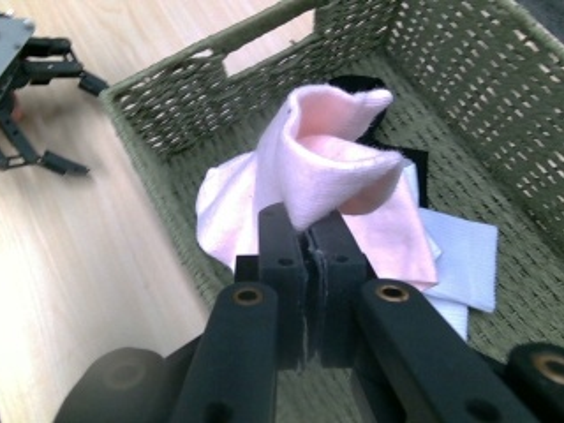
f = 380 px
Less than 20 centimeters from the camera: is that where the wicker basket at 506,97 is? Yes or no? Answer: No.
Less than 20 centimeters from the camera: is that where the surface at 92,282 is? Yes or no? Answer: No.
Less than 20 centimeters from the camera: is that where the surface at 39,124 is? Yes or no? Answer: No.
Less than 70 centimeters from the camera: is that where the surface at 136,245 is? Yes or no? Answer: Yes.
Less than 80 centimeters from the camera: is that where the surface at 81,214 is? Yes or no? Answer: Yes.
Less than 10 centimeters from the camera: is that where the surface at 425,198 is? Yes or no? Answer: No.
